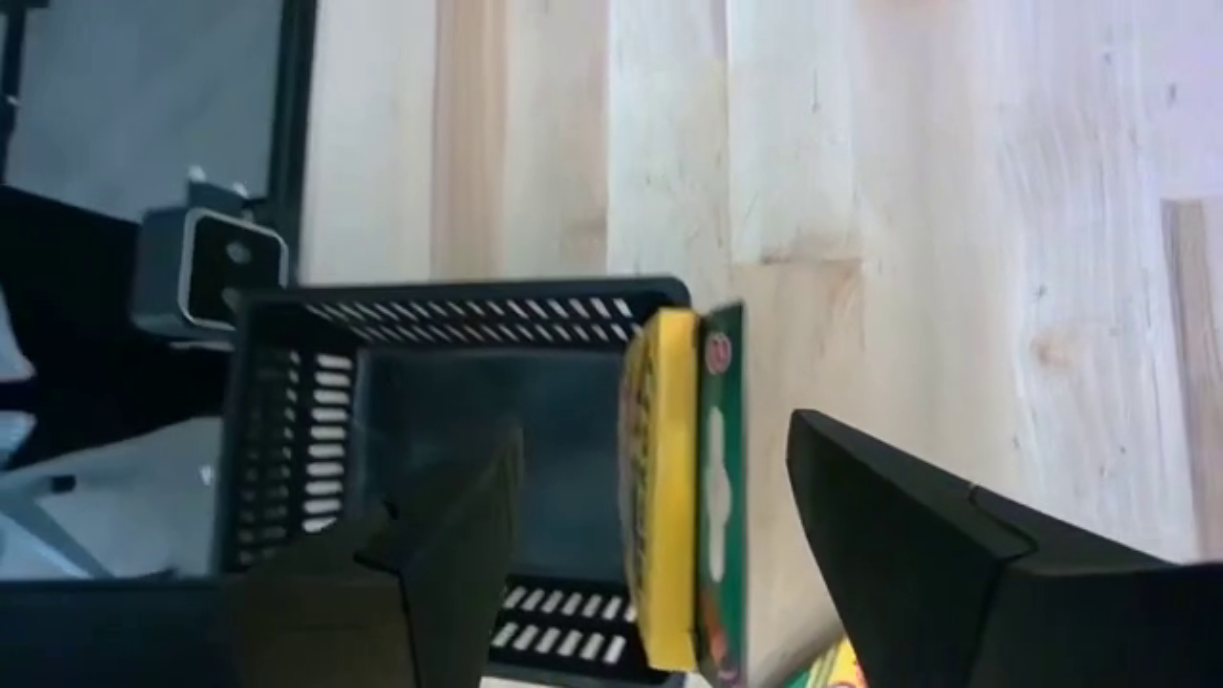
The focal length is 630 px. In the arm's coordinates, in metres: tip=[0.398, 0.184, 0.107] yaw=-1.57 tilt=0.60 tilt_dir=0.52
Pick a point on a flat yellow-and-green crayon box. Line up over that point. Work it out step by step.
Flat yellow-and-green crayon box: at (681, 486)
Spot straight below the gripper: (687, 450)
Gap right in the picture ≈ -0.002 m
Gap up in the picture ≈ -0.007 m
Picture right, in the arm's axes = (cos(yaw), sin(yaw)) = (cos(-1.57), sin(-1.57)) = (0.001, -1.000)
Picture up, in the arm's axes = (-sin(yaw), cos(yaw)) = (1.000, 0.001)
Move = gap right × picture right + gap up × picture up = -0.002 × (0.001, -1.000) + (-0.007) × (1.000, 0.001) = (-0.007, 0.002) m
New position = tip + move = (0.398, 0.184) + (-0.007, 0.002) = (0.391, 0.186) m
Distance to move = √((-0.007)² + 0.002²) = 0.007 m
Lined up before moving (within 0.02 m)? 0.007 < 0.02, so yes
